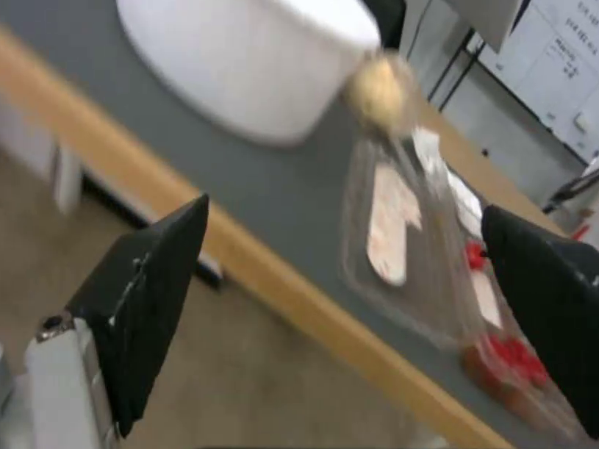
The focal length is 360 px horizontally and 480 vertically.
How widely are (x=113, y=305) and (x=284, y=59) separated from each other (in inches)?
7.41

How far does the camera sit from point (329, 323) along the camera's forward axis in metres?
0.234

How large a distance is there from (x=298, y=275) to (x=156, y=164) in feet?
0.331

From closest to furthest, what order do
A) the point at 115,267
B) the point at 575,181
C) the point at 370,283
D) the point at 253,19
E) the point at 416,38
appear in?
the point at 115,267 → the point at 253,19 → the point at 370,283 → the point at 575,181 → the point at 416,38

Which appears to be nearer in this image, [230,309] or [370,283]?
[370,283]

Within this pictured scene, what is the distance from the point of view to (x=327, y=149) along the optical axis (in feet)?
1.176

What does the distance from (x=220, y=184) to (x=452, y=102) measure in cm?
328.7

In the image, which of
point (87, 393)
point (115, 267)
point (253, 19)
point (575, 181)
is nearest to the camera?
point (87, 393)

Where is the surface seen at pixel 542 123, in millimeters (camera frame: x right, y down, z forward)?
(2016, -630, 2844)

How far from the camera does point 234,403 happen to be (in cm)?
106.8

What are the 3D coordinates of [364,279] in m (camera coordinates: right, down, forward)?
(0.049, 0.031, 0.268)

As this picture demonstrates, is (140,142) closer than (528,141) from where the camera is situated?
Yes

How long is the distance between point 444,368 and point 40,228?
1165 millimetres

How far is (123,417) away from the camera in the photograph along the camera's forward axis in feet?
0.259

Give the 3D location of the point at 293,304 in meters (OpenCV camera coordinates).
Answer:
(-0.003, 0.039, 0.234)

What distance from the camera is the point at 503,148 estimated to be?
125.70 inches

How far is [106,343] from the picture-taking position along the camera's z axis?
74mm

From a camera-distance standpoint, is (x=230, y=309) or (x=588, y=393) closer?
(x=588, y=393)

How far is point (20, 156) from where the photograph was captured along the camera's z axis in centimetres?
112.9

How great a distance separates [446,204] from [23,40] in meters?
0.395

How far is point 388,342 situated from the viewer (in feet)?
0.805

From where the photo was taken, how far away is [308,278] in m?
0.237

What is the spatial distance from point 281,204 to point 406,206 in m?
0.144
